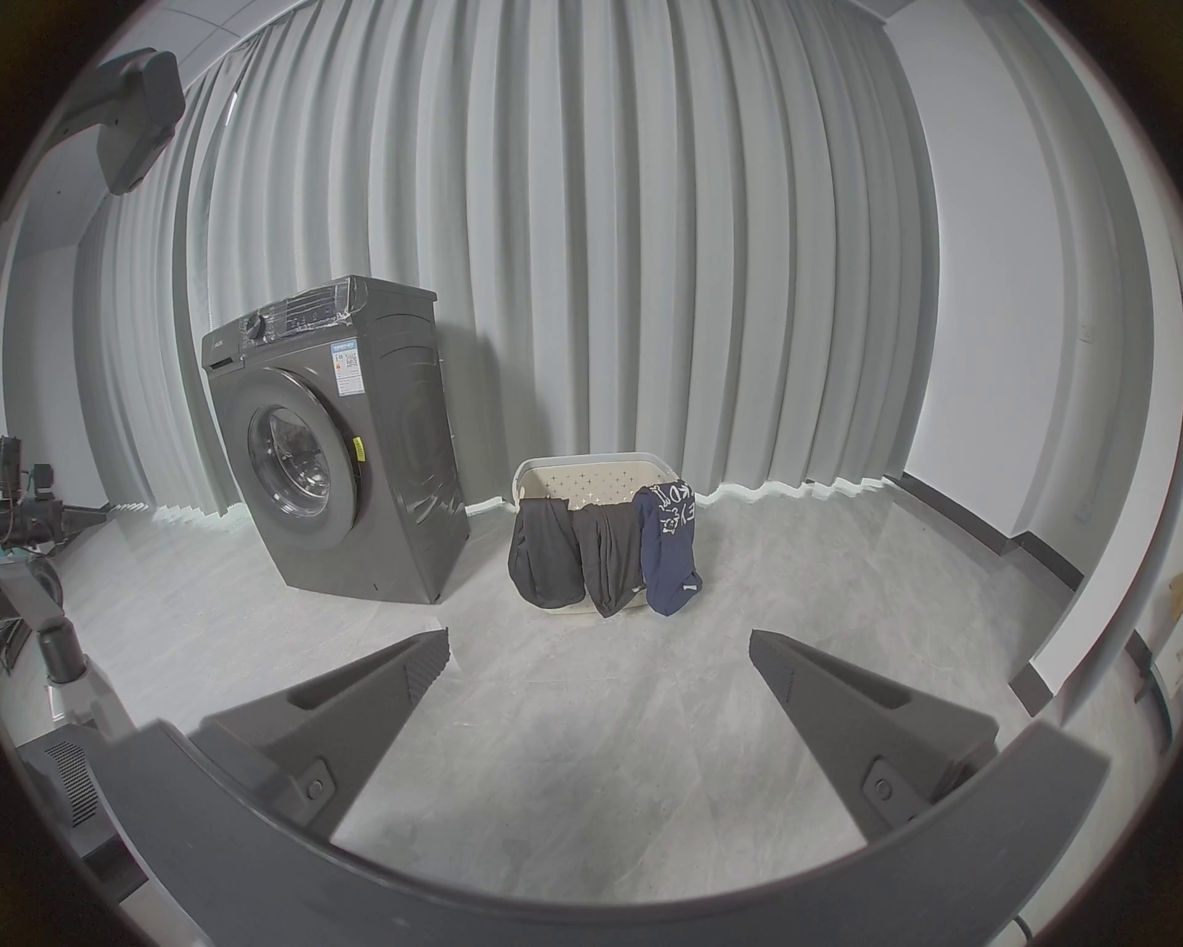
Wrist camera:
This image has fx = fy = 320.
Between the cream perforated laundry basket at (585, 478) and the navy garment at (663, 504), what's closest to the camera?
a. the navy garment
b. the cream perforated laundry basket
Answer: a.
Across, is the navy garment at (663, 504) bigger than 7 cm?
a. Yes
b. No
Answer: a.
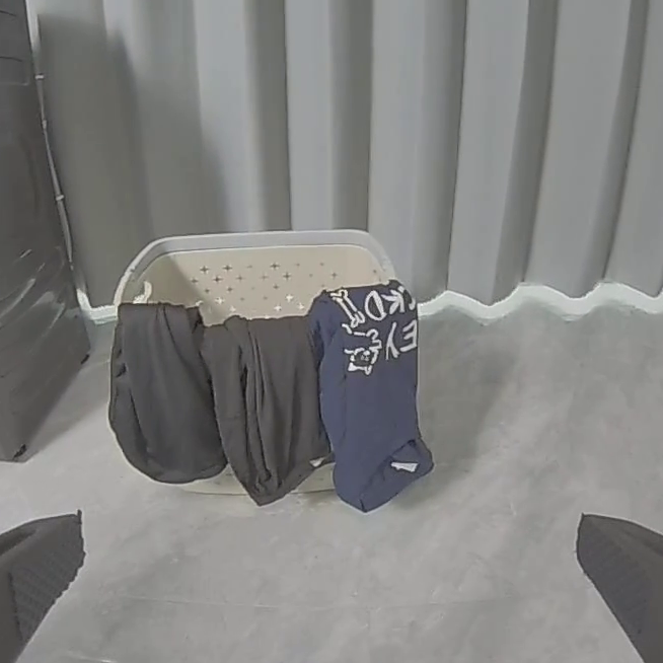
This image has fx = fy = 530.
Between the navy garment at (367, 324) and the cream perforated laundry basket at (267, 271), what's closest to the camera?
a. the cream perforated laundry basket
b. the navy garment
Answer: b.
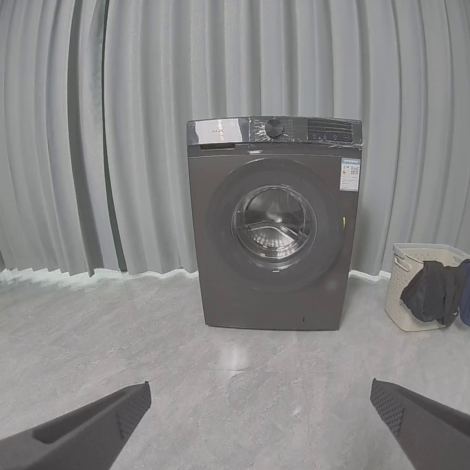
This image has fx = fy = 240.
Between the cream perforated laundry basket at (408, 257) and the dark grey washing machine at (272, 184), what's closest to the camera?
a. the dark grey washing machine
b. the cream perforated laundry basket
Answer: a.
